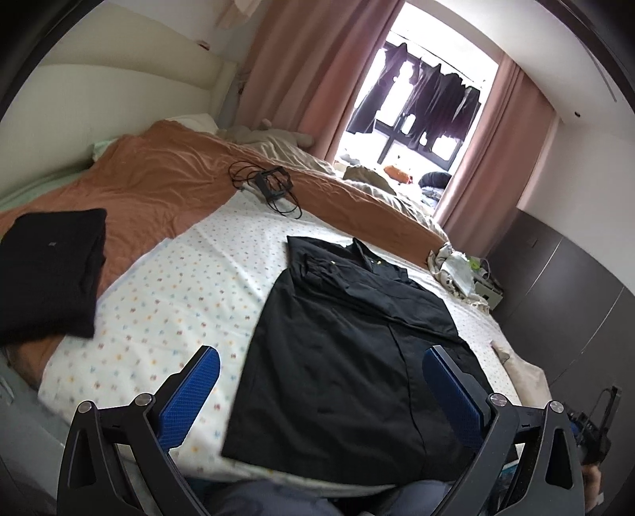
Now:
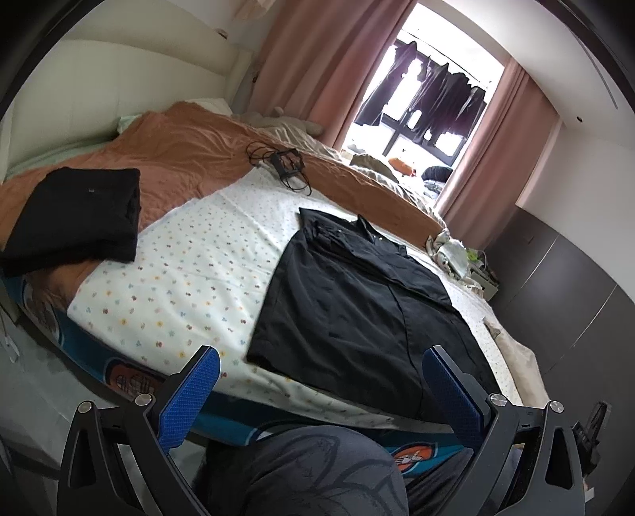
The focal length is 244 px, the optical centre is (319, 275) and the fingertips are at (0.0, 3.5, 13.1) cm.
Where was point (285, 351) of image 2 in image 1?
[266, 442]
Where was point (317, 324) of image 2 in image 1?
[303, 402]
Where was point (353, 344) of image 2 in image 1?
[346, 420]
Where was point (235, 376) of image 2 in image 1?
[213, 470]
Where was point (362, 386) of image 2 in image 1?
[357, 467]
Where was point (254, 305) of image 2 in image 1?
[230, 383]
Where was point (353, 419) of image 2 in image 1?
[348, 493]
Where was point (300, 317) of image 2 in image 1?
[283, 396]
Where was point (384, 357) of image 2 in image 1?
[383, 429]
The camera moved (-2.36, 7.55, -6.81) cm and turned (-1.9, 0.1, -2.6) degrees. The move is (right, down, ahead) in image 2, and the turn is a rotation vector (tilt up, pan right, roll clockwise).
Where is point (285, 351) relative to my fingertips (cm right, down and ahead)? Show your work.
Match in image 1: (266, 442)
Lens distortion: too large to triangulate
Estimated depth ≈ 28.5 cm
Right of the camera ≈ -4.1 cm
Down from the camera ≈ 9.2 cm
Offset = (right, down, depth) - fingertips = (-4.1, 9.2, 28.5) - (0.0, 3.5, 13.1) = (-4.1, 5.7, 15.4) cm
Is that point where the fingertips would close? no
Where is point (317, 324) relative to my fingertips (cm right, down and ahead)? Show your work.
Match in image 1: (303, 402)
Lens distortion: too large to triangulate
Estimated depth ≈ 34.4 cm
Right of the camera = (x - centre x) * depth / focal length = (317 - 319) * 34.4 / 244 = -0.3 cm
Down from the camera = (y - centre y) * depth / focal length = (324 - 275) * 34.4 / 244 = 6.9 cm
Offset = (right, down, depth) - fingertips = (-0.3, 6.9, 34.4) - (0.0, 3.5, 13.1) = (-0.3, 3.4, 21.3) cm
Is that point where the fingertips would close? no
